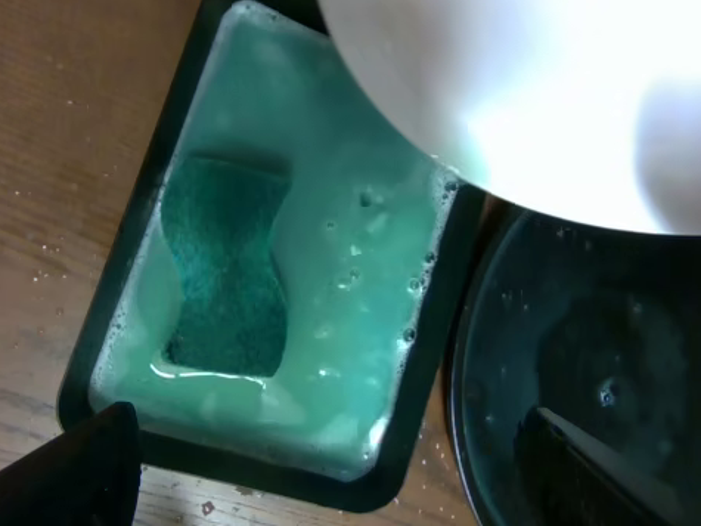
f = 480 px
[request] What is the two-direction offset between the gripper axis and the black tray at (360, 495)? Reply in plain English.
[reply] The in-plane displacement from the gripper axis to the black tray at (360, 495) amounts to 1.8 cm right and 17.0 cm down.
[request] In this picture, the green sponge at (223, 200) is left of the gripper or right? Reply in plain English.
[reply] For alignment with the green sponge at (223, 200), the direction of travel is left.
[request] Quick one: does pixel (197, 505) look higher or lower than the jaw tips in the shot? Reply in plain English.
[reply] In the shot, pixel (197, 505) appears lower than the jaw tips.
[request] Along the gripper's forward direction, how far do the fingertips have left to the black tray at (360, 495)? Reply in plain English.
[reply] The approach depth from the fingertips to the black tray at (360, 495) is about 11.7 cm.
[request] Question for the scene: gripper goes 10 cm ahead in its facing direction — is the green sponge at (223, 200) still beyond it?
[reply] yes
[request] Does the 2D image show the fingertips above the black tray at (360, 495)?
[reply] Yes.
